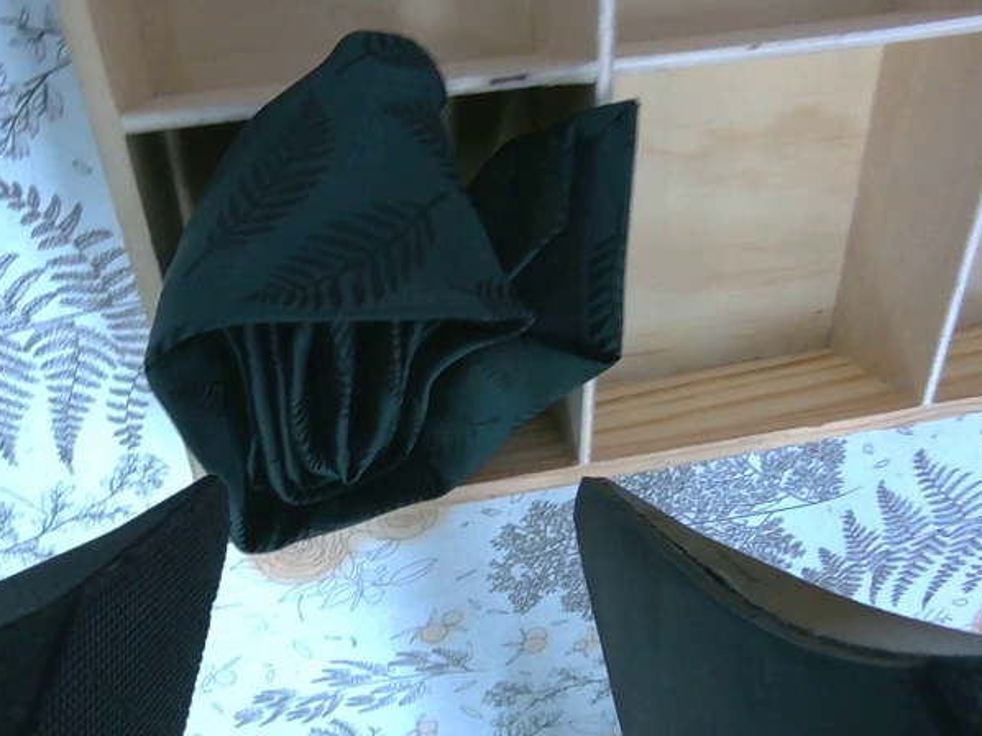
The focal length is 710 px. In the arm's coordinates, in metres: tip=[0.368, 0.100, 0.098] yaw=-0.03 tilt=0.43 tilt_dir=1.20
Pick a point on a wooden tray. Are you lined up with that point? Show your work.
Wooden tray: pixel (862, 242)
Going straight down, the gripper lands at: (382, 408)
Offset right in the image ≈ 0.165 m
Offset up in the image ≈ 0.024 m
Image right, in the arm's axes = (cos(yaw), sin(yaw)) = (cos(-0.03), sin(-0.03)) = (1.000, -0.030)
Image up, in the arm's axes = (-sin(yaw), cos(yaw)) = (0.030, 1.000)
Move = offset right × image right + offset up × image up = 0.165 × (1.000, -0.030) + 0.024 × (0.030, 1.000) = (0.166, 0.019) m
Target = tip + move = (0.368, 0.100) + (0.166, 0.019) = (0.534, 0.119) m
Length of the move = √(0.166² + 0.019²) = 0.167 m
Lined up (within 0.02 m)? 0.167 ≥ 0.02, so no
